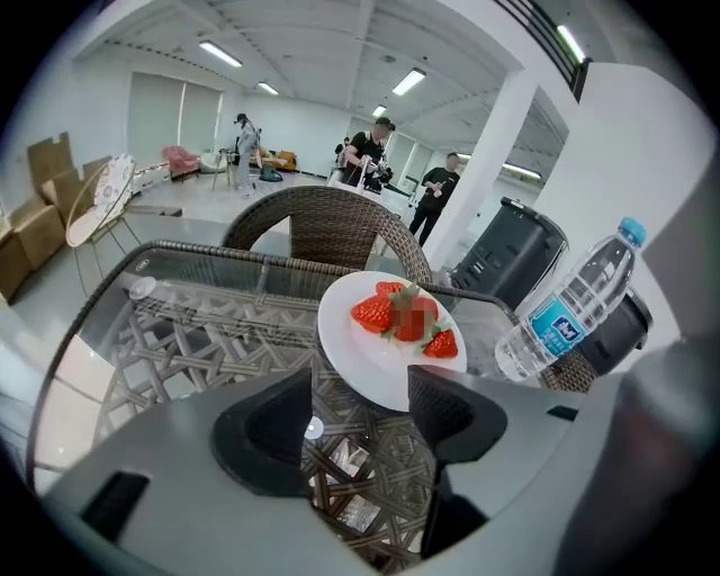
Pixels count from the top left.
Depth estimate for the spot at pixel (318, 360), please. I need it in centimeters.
12.4 cm

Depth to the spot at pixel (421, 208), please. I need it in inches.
93.7 in

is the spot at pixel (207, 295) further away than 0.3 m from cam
No

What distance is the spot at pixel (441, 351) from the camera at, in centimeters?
13.8 cm

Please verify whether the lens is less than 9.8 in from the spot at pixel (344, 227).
No

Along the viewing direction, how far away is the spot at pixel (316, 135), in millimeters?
4005 mm

